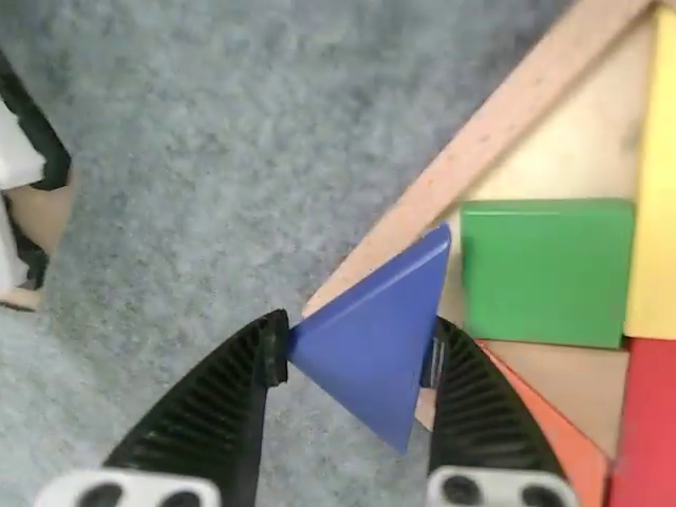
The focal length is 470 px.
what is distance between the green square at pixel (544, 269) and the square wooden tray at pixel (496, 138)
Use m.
0.033
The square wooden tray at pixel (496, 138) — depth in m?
0.106
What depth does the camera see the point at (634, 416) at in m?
0.120
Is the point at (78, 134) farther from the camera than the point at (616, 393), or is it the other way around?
point at (78, 134)
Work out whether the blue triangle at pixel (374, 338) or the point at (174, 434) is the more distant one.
blue triangle at pixel (374, 338)
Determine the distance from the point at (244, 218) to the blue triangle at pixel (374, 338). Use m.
0.062
